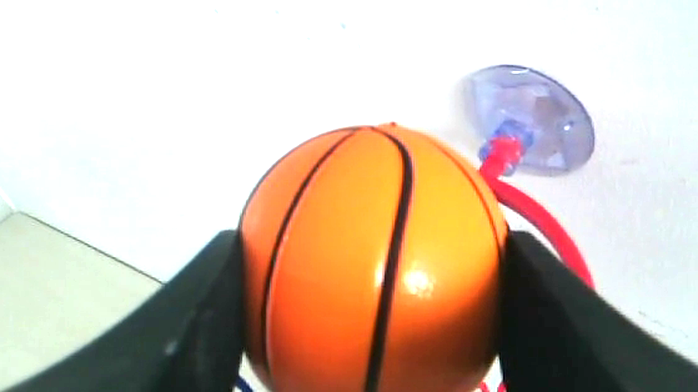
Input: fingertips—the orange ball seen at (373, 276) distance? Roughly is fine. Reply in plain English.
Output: About 25 mm straight-line.
